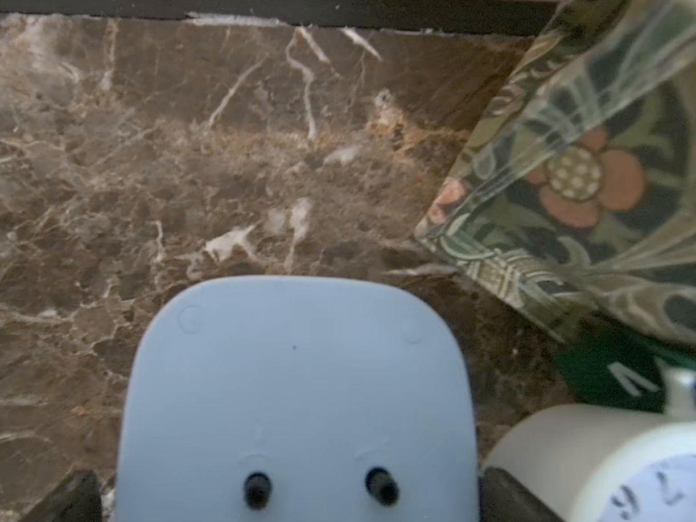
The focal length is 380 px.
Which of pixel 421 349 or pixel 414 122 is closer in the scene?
pixel 421 349

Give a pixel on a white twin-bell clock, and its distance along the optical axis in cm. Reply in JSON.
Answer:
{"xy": [692, 513], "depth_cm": 10.8}

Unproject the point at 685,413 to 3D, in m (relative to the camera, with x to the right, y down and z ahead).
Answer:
(0.086, 0.038, 0.113)

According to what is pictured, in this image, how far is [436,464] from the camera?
9.4 cm

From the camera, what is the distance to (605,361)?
0.458 feet

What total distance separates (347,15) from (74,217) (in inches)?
5.83

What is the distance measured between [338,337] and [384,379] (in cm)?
1.5

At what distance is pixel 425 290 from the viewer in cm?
14.7

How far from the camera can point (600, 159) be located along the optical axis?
93 mm

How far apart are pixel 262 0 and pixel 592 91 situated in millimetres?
155

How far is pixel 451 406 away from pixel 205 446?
0.06 metres

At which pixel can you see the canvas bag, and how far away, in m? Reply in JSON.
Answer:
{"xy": [633, 171], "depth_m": 0.090}

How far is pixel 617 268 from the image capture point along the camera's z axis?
107mm

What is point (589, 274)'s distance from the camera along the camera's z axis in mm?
115

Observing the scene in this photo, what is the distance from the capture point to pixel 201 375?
0.09 m

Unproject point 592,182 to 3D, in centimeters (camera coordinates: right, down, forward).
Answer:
(5.4, -1.6, 9.7)

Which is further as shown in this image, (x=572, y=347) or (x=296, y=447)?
(x=572, y=347)

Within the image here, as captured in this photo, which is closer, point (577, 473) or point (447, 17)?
point (577, 473)

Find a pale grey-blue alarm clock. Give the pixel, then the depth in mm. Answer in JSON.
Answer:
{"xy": [295, 383], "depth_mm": 92}

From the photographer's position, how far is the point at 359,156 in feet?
0.51
